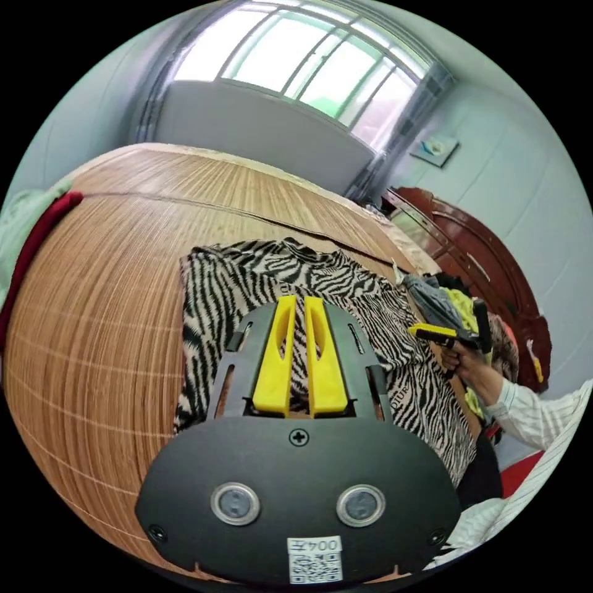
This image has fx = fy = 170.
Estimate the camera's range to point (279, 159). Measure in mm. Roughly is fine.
1700
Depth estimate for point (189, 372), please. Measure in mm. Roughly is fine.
162
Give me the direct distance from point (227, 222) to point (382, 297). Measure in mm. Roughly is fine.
492
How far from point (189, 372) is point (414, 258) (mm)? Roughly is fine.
1601
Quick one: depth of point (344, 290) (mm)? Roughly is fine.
439
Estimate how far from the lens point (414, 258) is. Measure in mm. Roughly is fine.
1248
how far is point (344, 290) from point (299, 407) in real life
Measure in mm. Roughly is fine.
312
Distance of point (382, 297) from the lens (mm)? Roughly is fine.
506
